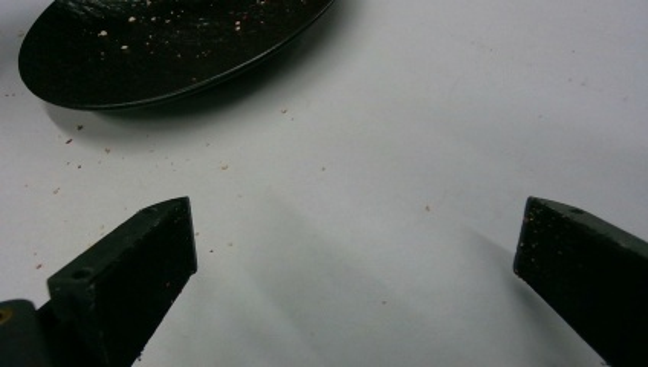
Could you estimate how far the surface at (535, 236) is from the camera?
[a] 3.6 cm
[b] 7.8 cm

[b] 7.8 cm

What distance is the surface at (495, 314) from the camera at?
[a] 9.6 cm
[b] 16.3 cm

[a] 9.6 cm

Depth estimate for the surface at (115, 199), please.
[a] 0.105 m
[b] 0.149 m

[b] 0.149 m

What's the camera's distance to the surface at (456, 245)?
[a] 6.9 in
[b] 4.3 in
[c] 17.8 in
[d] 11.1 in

[b] 4.3 in

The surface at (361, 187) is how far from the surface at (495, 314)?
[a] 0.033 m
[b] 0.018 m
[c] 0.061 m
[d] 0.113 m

[c] 0.061 m

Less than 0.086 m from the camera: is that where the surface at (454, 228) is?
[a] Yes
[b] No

[b] No

